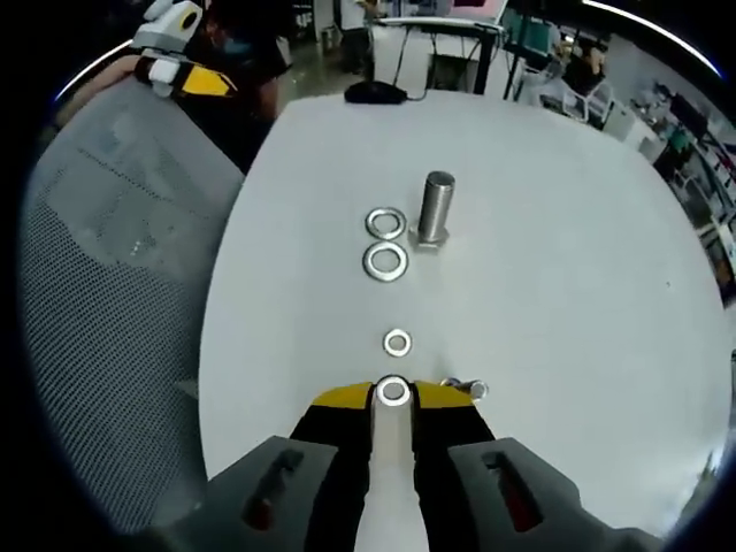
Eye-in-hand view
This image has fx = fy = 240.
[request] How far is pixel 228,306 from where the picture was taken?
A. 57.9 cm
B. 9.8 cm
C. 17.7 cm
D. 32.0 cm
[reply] C
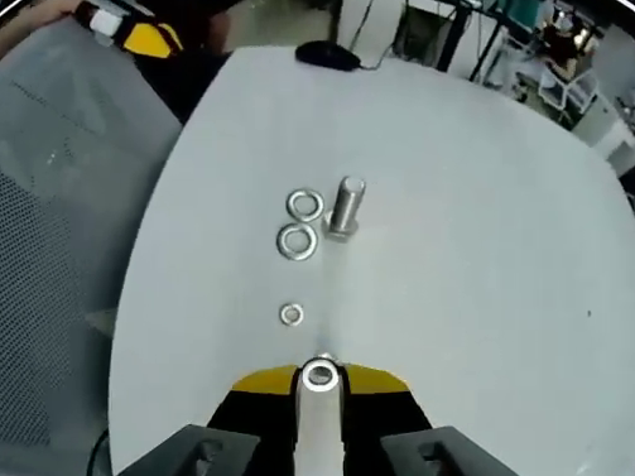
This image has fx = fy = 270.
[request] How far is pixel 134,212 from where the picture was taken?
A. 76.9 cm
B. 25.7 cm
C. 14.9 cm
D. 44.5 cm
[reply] B
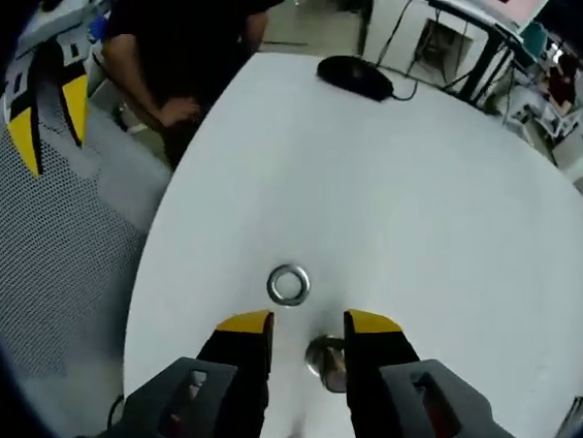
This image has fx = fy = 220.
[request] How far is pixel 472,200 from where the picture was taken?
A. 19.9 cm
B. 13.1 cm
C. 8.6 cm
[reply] A
